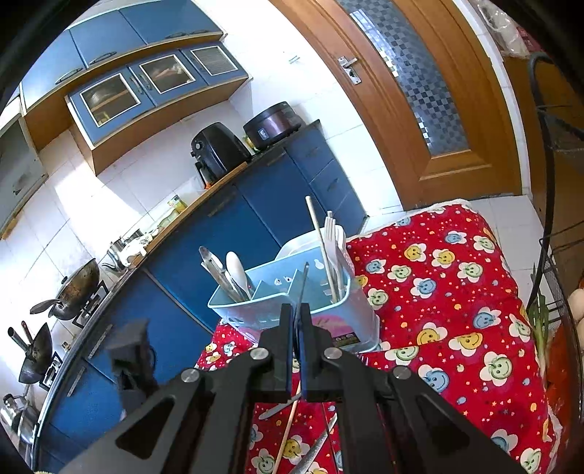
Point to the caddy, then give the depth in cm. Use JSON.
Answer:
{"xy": [233, 309], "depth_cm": 26.0}

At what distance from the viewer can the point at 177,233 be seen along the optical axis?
2.200 feet

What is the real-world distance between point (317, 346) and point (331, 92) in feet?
4.538

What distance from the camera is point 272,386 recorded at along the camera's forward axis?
0.222 ft

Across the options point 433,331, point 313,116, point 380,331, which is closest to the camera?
point 433,331

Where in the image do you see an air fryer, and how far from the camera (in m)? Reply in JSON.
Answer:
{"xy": [216, 153], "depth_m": 0.955}

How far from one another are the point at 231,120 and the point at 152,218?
932mm

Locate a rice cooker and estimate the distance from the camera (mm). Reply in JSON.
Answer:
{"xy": [272, 120], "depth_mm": 1072}

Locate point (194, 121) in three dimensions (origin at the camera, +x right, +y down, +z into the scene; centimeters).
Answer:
(-65.1, -87.3, 119.1)

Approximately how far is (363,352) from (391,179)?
1.270 meters

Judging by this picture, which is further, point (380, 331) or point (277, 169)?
point (277, 169)

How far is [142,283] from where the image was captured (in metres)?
0.583

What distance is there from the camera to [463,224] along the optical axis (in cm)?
28.9

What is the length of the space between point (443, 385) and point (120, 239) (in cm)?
121.4

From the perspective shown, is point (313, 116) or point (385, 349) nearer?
point (385, 349)

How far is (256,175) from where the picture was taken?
91.1 centimetres

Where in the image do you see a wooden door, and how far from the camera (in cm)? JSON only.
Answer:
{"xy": [419, 91], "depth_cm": 77.8}

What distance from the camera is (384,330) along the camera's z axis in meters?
0.268

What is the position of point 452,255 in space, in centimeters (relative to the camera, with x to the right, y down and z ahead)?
(23.6, 0.3, 27.0)

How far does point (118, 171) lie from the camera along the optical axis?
2.904ft

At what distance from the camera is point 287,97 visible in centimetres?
118.5
